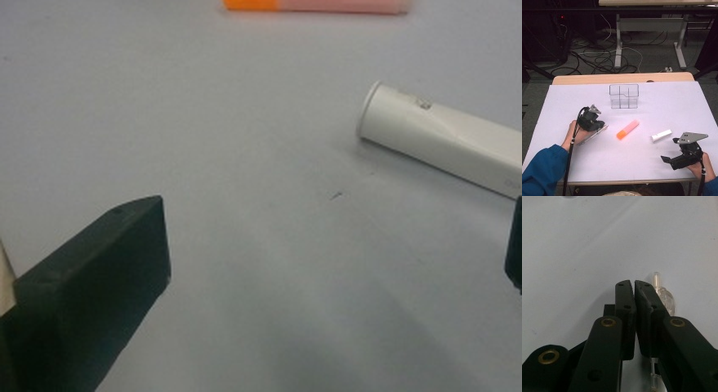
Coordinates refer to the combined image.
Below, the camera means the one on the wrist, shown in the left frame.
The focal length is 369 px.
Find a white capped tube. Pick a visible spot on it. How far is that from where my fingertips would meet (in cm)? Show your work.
Where the fingertips would meet: at (333, 216), depth ≈ 11.2 cm
White capped tube: at (477, 152), depth ≈ 14.0 cm
Ahead = object depth − fingertip depth = 14.0 − 11.2 = 2.8 cm
Right of the fingertips ≈ 5.7 cm
Down from the fingertips ≈ -2.2 cm
Distance = √(ahead² + right² + down²) = √(2.8² + 5.7² + (-2.2)²) = 6.7 cm
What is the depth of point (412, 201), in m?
0.153
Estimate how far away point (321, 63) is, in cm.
20.3
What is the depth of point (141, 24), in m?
0.233
